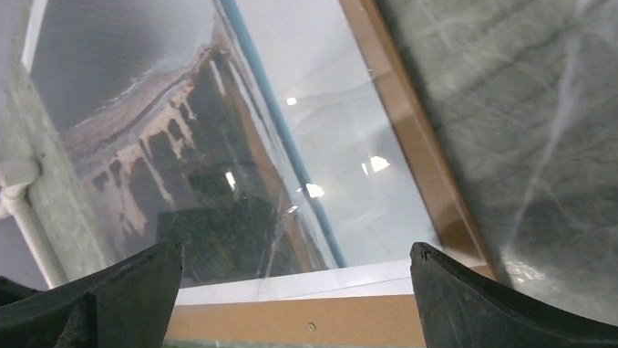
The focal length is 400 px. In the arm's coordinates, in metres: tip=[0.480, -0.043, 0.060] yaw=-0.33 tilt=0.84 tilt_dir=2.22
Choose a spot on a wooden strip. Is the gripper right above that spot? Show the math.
Wooden strip: pixel (374, 321)
Where the gripper would land: (363, 209)
Error right in the image ≈ 0.010 m
Error up in the image ≈ -0.059 m
Image right, in the arm's axes = (cos(yaw), sin(yaw)) = (cos(-0.33), sin(-0.33)) = (0.946, -0.324)
Image up, in the arm's axes = (-sin(yaw), cos(yaw)) = (0.324, 0.946)
Move = error right × image right + error up × image up = 0.010 × (0.946, -0.324) + (-0.059) × (0.324, 0.946) = (-0.010, -0.059) m
Target = tip + move = (0.480, -0.043) + (-0.010, -0.059) = (0.470, -0.102) m
Length of the move = √((-0.010)² + (-0.059)²) = 0.060 m
Lined up (within 0.02 m)? 0.060 ≥ 0.02, so no
